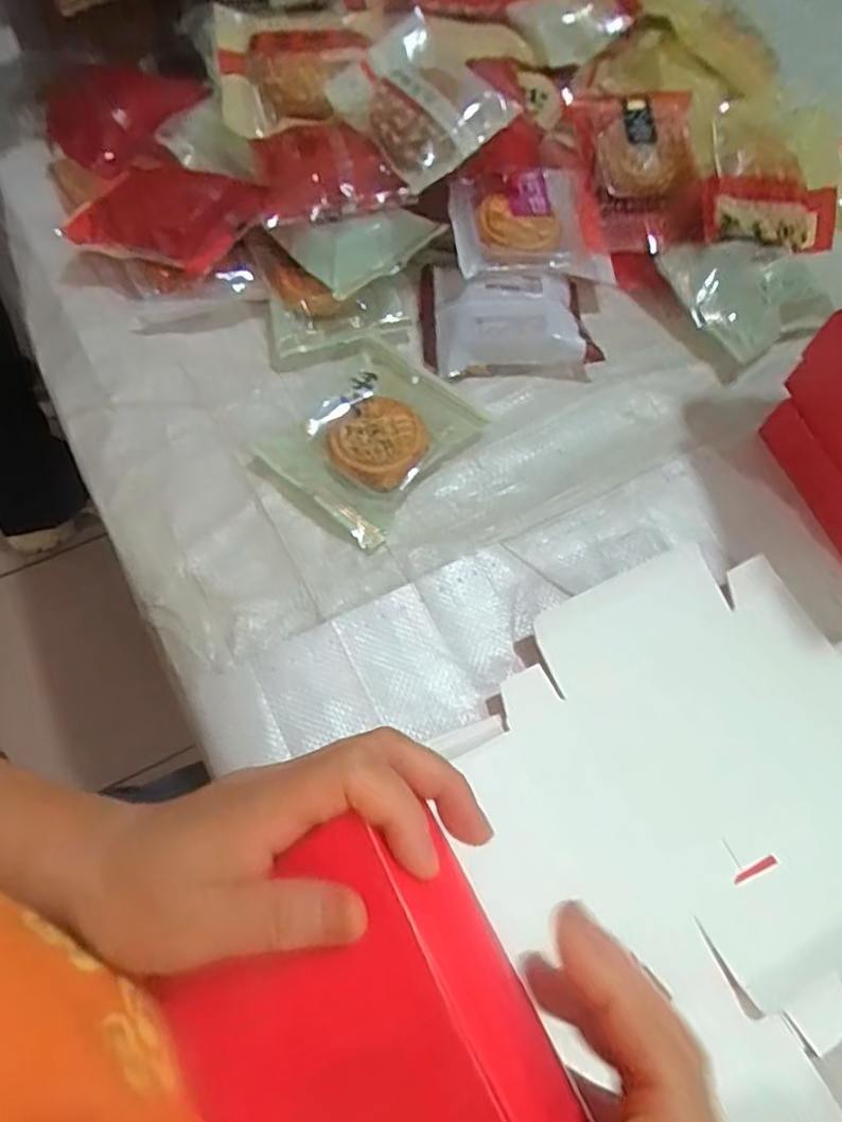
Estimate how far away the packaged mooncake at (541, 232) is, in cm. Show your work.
Edge pixels: (450, 223), (601, 223)
Actual size ≈ 11.9 cm
Size in the image = 601 − 450 = 151 px
Focal length ≈ 690 px
Distance from the camera = focal length × actual size ÷ size in the image = 690 × 11.9 ÷ 151 = 54.4 cm
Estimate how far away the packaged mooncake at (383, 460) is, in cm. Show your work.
Edge pixels: (430, 372), (311, 504)
Actual size ≈ 12.7 cm
Size in the image = √((430 − 311)² + (504 − 372)²) = 178 px
Distance from the camera = focal length × actual size ÷ size in the image = 690 × 12.7 ÷ 178 = 49.2 cm
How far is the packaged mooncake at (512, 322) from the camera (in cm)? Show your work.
Edge pixels: (423, 355), (604, 355)
Actual size ≈ 14.0 cm
Size in the image = 604 − 423 = 181 px
Distance from the camera = focal length × actual size ÷ size in the image = 690 × 14.0 ÷ 181 = 53.4 cm
